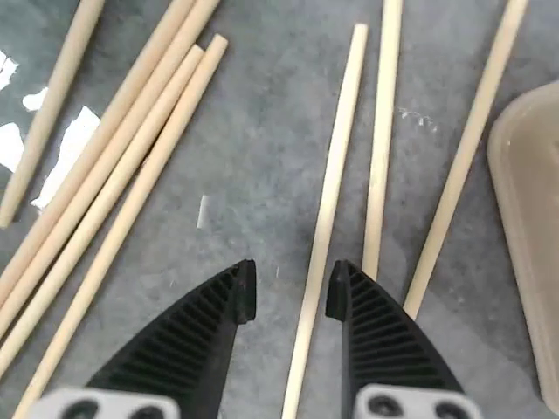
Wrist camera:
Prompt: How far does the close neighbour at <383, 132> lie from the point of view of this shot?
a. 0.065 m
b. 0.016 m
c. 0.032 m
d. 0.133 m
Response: d

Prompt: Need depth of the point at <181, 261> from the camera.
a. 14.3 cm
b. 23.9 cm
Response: a

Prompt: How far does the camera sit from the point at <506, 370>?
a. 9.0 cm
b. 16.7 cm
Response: b

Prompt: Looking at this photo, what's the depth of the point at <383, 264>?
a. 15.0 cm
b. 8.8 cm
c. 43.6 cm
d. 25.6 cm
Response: a

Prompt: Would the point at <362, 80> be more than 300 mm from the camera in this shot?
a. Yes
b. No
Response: b

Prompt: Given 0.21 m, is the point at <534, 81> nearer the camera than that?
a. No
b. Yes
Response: b

